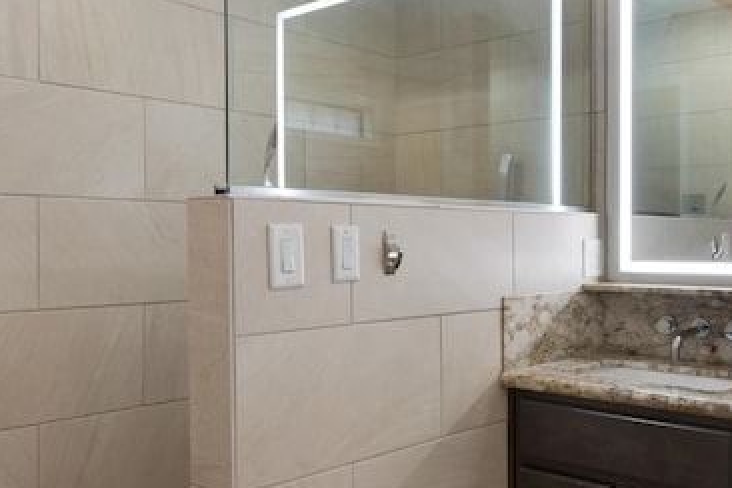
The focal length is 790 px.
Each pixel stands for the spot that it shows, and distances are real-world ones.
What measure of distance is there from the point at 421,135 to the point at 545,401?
0.80 meters

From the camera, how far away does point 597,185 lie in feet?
8.45

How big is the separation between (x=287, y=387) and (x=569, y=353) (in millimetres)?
1088

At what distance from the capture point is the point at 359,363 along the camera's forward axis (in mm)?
1829

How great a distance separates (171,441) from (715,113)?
2020 millimetres

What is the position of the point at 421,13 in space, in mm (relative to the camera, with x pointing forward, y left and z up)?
(2130, -151, 625)

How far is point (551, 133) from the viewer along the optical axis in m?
2.46

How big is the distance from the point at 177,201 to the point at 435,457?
3.98 ft

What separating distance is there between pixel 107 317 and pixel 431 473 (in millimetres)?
1117

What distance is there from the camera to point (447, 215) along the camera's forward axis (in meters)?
2.02

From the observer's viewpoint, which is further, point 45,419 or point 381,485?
point 45,419

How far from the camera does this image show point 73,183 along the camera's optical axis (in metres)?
2.39

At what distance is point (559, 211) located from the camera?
2.41m

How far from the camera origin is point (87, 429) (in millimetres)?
2426

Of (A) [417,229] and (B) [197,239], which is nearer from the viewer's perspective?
(B) [197,239]

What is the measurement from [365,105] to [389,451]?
2.78ft

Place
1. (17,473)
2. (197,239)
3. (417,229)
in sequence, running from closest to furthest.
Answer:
(197,239), (417,229), (17,473)

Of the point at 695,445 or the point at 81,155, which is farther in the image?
the point at 81,155

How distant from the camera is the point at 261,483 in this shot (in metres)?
1.63

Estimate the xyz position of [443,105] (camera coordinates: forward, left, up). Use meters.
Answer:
(2.19, -0.22, 0.39)

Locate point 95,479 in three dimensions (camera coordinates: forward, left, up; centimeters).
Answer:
(244, 80, -70)

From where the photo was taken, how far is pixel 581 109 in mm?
2561

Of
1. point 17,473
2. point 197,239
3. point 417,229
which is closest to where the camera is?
point 197,239
